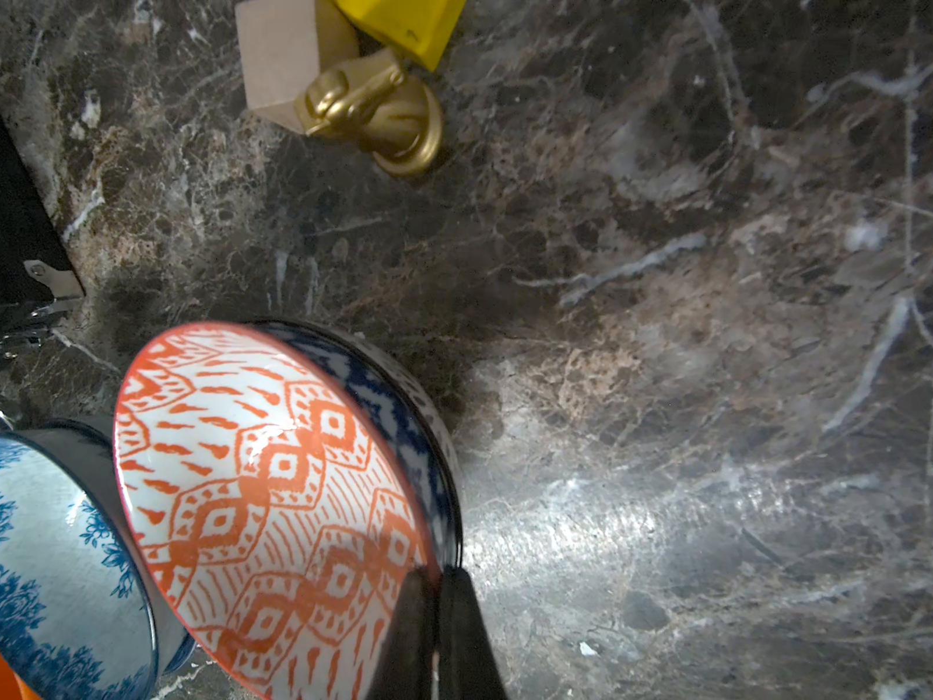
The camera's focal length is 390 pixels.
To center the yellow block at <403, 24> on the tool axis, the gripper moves 1 cm left and 12 cm up.
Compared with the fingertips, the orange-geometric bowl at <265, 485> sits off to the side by 6 cm left.
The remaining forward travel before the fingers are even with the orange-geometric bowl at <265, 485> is 5 cm.
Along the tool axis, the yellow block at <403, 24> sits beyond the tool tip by 10 cm.
